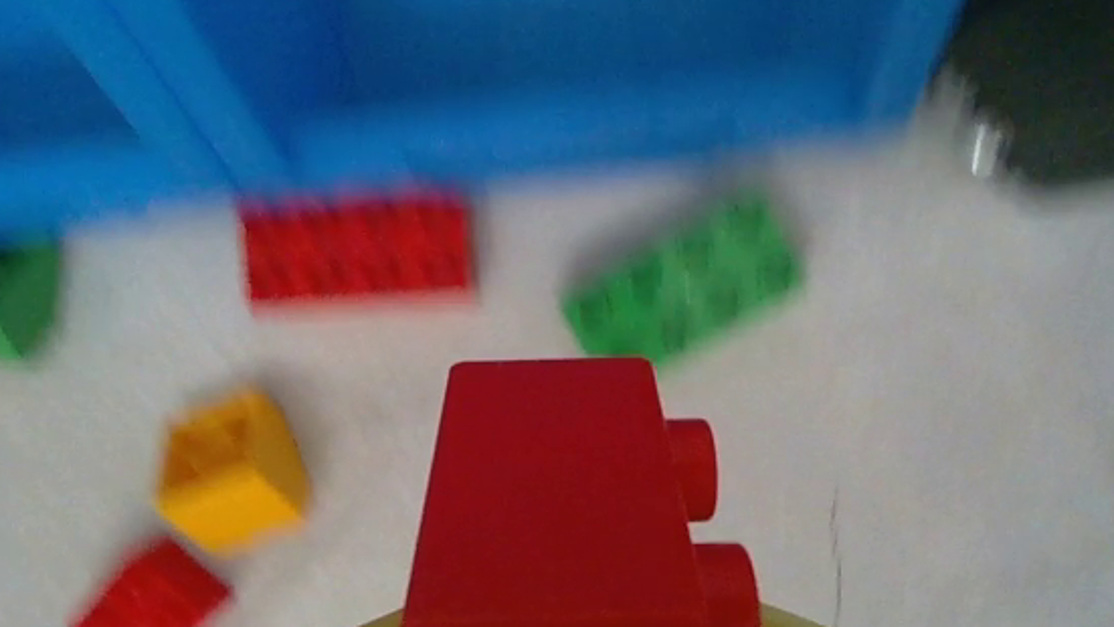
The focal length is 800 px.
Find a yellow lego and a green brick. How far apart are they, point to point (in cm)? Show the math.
Yellow lego: at (233, 486), depth ≈ 21.5 cm
Green brick: at (704, 278), depth ≈ 21.6 cm
Difference across the image ≈ 14.0 cm
Depth difference = 21.6 - 21.5 = 0.1 cm
Total distance = sqrt(difference across the image^2 + depth difference^2) = sqrt(14.0^2 + 0.1^2) = 14.0 cm
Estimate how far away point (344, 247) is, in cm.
22.0
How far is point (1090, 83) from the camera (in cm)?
15.7
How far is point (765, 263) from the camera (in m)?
0.214
